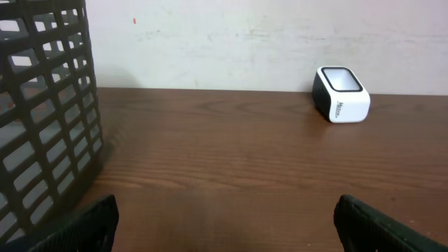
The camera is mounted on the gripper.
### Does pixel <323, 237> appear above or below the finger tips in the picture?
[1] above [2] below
2

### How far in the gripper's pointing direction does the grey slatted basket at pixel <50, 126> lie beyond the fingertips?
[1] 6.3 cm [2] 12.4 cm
2

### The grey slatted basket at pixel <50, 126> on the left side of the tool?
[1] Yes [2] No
1

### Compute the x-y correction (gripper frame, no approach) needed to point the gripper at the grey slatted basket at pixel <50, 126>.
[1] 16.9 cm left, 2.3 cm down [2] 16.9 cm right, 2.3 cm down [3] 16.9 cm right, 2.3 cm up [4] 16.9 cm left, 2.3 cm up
1

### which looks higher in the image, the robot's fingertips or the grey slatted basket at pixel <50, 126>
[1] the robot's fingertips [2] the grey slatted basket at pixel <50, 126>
2

